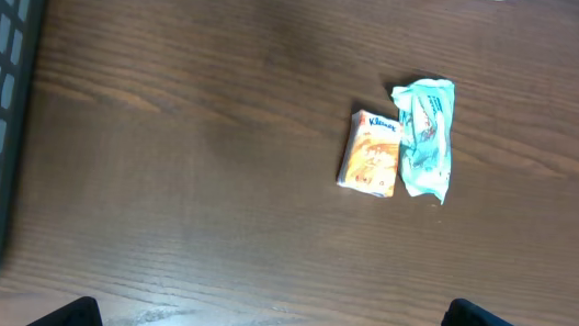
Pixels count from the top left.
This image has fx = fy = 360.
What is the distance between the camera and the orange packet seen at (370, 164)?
Around 333 millimeters.
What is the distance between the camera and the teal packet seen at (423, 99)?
Around 338 millimeters.
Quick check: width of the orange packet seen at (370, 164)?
My estimate is 49 millimeters.
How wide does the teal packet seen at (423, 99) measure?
My estimate is 44 millimeters.
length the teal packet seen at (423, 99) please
Estimated 112 millimeters.
